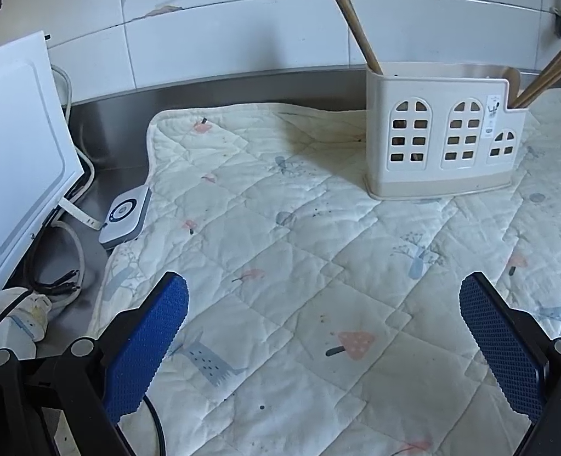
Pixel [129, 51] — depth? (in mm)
427 millimeters
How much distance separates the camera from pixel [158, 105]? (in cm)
46.4 centimeters
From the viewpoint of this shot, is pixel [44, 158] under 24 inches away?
Yes
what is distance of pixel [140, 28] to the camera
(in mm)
404 millimeters
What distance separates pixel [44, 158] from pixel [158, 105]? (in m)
0.193 meters
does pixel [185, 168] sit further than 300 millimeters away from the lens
Yes
